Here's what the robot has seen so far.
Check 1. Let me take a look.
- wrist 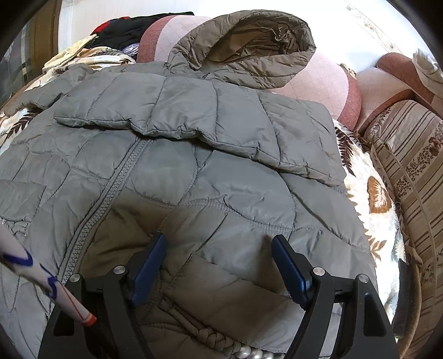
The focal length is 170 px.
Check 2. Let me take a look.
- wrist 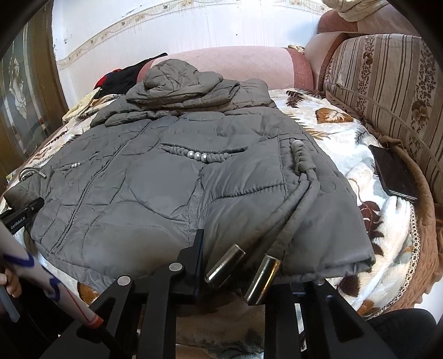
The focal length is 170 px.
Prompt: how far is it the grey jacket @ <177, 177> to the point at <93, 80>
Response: 1.373m

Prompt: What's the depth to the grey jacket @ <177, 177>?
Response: 0.170m

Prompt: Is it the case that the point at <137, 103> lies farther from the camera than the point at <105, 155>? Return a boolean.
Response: true

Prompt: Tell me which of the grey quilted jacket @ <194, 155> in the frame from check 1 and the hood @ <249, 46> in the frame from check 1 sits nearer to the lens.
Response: the grey quilted jacket

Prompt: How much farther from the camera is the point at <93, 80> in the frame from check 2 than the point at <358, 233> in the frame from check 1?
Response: 0.669m

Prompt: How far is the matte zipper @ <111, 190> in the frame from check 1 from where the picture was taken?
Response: 0.115m

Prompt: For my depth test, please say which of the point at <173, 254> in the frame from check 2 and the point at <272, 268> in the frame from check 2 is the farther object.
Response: the point at <173, 254> in the frame from check 2

